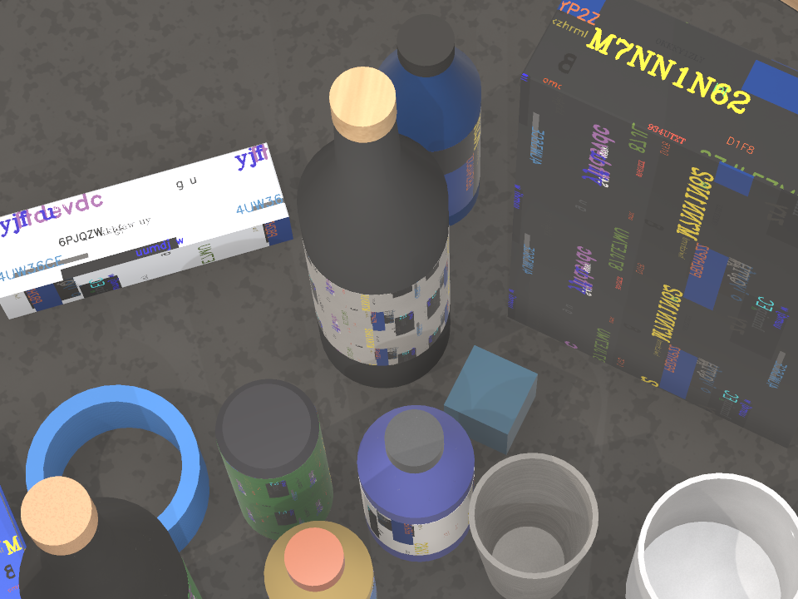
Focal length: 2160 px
How far away from the viewer does the bottle located at (x=319, y=564) sit, in inches? approximately 42.7 in
How far away does the cup located at (x=532, y=524) sit from the point where this was shot, in inches? approximately 47.3 in
How far would I have to move to get from the cup located at (x=532, y=524) to the bottle located at (x=319, y=564) in a straight line, in inches? approximately 6.5 in
Give me the range from the camera to the cube located at (x=491, y=398). Use inches. approximately 47.1 in
How far do you reckon the spot at (x=386, y=454) is from the cube located at (x=491, y=398), in inches? approximately 4.5 in
please estimate depth for the spot at (x=413, y=297)
Use inches. approximately 44.0 in
Please report the distance between the lens and the spot at (x=7, y=298). Use inches. approximately 48.5 in
